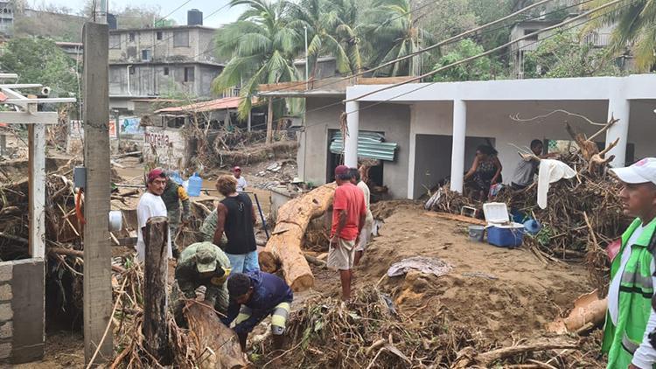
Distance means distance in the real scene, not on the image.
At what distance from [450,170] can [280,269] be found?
788cm

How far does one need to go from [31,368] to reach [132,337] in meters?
2.26

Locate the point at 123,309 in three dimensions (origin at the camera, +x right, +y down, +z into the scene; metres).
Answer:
(-1.66, 1.02, 4.78)

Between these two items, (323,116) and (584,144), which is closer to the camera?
(584,144)

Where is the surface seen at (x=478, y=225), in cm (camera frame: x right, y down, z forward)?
(258, 70, 1011)

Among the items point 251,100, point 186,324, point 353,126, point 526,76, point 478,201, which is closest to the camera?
point 186,324

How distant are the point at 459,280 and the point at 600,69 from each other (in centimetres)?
1484

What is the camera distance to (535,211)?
32.0ft

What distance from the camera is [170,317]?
4219 mm

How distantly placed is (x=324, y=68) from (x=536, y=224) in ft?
84.6

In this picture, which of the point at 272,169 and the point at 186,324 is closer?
the point at 186,324

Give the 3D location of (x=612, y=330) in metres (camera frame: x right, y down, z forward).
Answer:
(1.59, 0.81, 3.29)

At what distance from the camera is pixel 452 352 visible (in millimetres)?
4906

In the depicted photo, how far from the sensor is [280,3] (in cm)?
2875

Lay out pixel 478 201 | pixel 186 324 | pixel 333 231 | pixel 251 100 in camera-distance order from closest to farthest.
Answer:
pixel 186 324 < pixel 333 231 < pixel 478 201 < pixel 251 100

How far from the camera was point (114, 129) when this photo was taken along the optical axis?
3544 centimetres

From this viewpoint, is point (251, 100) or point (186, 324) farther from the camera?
point (251, 100)

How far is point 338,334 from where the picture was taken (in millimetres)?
5148

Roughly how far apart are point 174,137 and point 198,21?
689 inches

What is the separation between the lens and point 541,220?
927 cm

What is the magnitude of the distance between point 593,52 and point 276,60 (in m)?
13.2

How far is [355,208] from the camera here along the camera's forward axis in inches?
299

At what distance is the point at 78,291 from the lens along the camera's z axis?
20.8 ft
